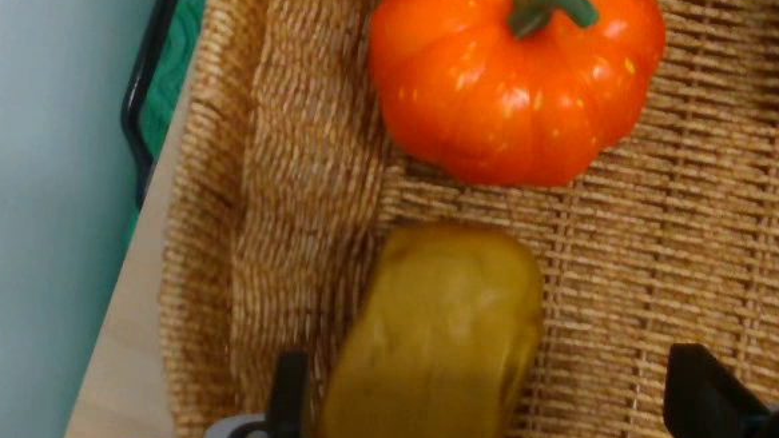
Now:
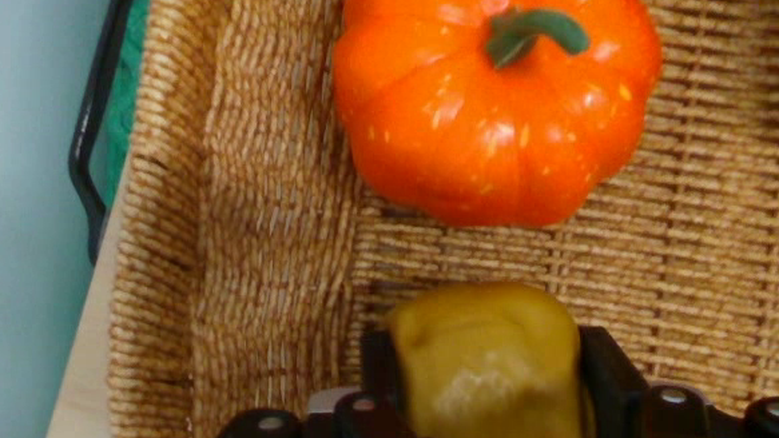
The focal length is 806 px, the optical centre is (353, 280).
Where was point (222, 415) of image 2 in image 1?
[253, 343]
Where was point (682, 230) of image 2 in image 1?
[679, 199]
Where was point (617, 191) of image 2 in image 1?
[622, 161]
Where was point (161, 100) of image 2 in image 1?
[218, 52]
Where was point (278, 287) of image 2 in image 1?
[308, 234]
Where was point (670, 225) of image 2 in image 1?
[668, 193]
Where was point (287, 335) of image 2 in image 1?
[314, 279]
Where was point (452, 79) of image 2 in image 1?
[476, 46]
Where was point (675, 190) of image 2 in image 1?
[675, 162]
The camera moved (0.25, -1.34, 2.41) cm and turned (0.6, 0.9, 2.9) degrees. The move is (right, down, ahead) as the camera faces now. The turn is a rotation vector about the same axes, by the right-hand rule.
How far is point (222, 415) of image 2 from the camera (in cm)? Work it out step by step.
In image 1: (253, 343)
Lens distortion: small
Without the rotation = (253, 343) rotated by (-0.6, -0.9, -2.9) degrees = (244, 357)
Disparity in y = 357 - 415 = -58 px
Pixels from centre = 357 - 280 = 77 px
Depth = (focal length * move down - pixels from centre * move ahead) / disparity = (806 * (-1.34) - 77 * 2.41) / (-58) = (-1080.04 - 185.57) / (-58) = -1265.61 / (-58) = 21.8 cm
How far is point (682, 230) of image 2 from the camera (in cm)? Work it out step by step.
In image 1: (679, 199)
Lens distortion: small
Without the rotation = (679, 199) rotated by (-0.6, -0.9, -2.9) degrees = (660, 192)
Disparity in y = 192 - 230 = -38 px
Pixels from centre = 192 - 280 = -88 px
Depth = (focal length * move down - pixels from centre * move ahead) / disparity = (806 * (-1.34) - (-88) * 2.41) / (-38) = (-1080.04 - (-212.08)) / (-38) = -867.96 / (-38) = 22.8 cm
